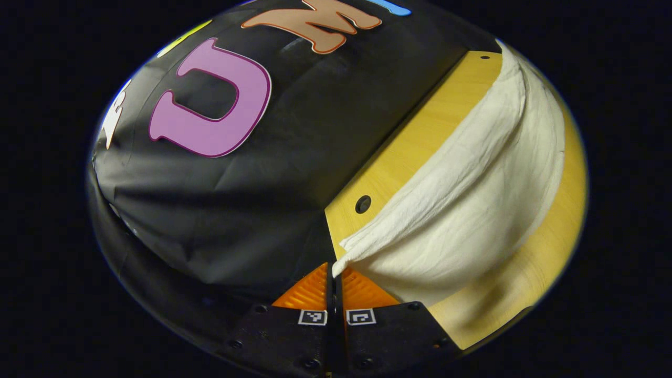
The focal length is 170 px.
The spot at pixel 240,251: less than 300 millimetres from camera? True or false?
False.
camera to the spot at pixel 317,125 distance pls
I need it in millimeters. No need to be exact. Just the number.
366
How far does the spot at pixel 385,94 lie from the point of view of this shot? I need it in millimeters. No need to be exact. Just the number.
365
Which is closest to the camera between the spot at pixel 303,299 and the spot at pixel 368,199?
spot at pixel 303,299
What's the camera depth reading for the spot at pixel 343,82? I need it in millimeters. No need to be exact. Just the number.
316
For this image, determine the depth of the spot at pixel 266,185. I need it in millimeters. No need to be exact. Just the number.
399
